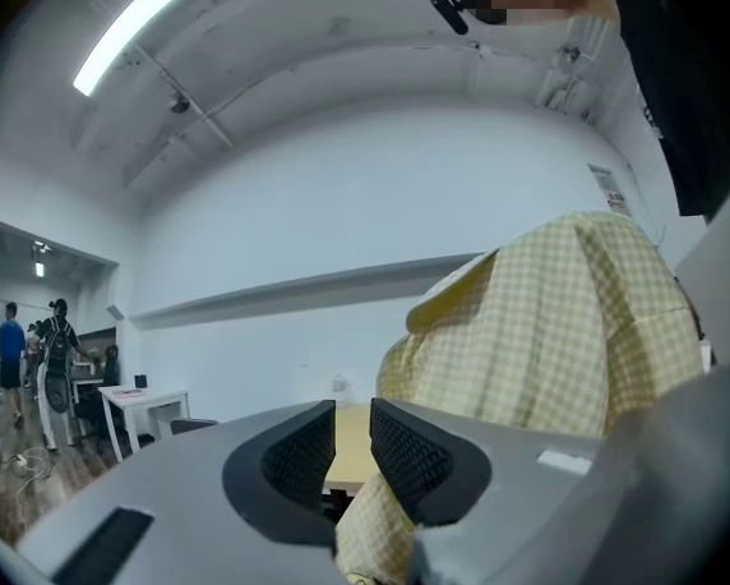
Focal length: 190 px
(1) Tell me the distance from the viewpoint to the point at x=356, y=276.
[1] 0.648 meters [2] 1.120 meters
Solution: 2
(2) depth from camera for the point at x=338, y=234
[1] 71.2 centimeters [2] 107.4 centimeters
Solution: 2
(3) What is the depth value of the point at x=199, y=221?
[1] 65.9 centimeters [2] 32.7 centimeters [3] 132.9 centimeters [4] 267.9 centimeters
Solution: 3
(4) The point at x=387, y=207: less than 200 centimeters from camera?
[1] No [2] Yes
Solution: 2
